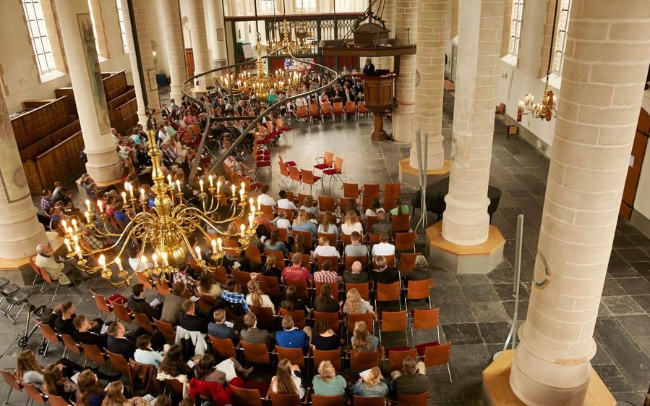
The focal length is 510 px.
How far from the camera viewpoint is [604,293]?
8.68 metres

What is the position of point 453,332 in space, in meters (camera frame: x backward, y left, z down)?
(-7.90, -1.99, 2.00)

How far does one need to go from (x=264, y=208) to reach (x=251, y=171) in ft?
14.1

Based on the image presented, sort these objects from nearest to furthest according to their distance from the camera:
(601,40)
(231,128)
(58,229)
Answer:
(601,40) → (58,229) → (231,128)

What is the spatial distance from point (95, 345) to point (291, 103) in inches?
577

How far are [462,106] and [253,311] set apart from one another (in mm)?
4939

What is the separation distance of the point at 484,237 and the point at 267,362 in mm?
4843

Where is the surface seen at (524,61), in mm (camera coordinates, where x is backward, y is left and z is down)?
(-16121, -6342, -4502)

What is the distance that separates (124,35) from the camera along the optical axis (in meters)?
24.8

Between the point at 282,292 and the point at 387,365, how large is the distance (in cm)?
228

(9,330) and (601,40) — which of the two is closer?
(601,40)

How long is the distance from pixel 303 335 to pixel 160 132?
32.6 ft

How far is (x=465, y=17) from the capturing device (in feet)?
27.5

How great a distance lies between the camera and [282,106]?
65.8 ft

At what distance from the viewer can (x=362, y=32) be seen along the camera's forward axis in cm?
1369

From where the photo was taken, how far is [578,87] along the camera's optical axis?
4.50 m

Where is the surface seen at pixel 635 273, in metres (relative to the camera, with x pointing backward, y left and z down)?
(-9.21, -5.68, 1.28)

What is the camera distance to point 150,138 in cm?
431

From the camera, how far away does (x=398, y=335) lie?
26.1 ft

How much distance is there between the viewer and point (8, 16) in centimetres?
1690

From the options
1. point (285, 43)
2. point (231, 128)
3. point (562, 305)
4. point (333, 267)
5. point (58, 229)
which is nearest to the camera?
point (562, 305)

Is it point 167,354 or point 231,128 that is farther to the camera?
point 231,128
